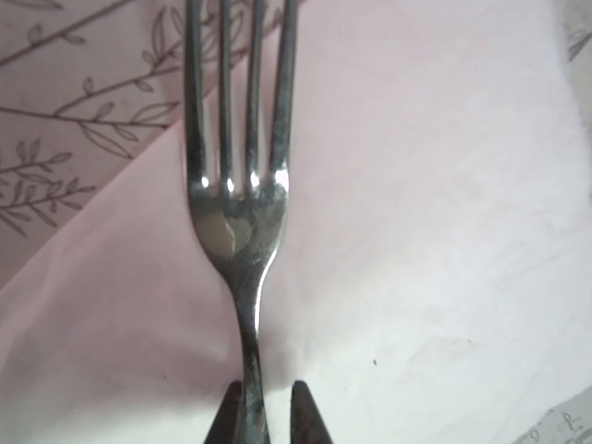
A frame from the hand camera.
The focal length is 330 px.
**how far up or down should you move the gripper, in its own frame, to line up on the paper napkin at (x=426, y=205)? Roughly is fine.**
Up by 0.05 m

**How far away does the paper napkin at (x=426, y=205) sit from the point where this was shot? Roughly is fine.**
0.09 m

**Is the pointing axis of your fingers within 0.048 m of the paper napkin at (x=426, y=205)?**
No

